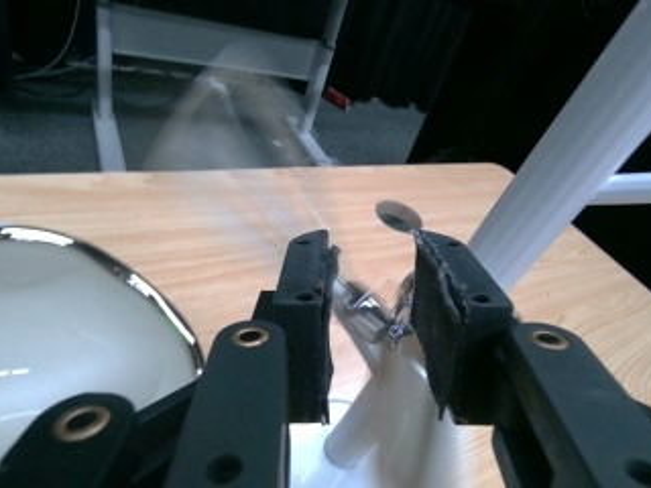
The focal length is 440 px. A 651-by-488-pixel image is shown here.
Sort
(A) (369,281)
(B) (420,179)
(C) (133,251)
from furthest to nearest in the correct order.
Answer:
(B) (420,179)
(A) (369,281)
(C) (133,251)

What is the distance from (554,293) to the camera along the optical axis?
414 millimetres

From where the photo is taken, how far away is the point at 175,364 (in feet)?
0.549

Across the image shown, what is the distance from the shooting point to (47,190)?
319 millimetres

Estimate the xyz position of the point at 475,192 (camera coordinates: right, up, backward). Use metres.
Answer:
(0.177, 0.062, -0.521)

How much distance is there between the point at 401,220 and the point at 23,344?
0.328 m

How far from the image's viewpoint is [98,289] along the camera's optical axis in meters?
0.166

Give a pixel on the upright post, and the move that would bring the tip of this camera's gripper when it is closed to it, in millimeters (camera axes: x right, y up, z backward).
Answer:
[601,123], offset (55, 37, 9)

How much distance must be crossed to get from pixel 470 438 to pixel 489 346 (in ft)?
0.761

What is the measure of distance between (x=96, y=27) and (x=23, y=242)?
144.7 centimetres

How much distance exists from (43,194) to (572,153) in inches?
13.12

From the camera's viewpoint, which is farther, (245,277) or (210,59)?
(210,59)

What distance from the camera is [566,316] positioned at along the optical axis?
0.395m

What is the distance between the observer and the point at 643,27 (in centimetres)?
9.5

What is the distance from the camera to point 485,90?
4.295ft

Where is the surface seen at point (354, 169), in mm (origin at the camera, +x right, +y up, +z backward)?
(32, 80, -478)

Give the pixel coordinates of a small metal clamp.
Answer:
[369,308]

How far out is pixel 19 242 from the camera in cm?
14.4

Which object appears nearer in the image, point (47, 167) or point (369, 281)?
point (369, 281)
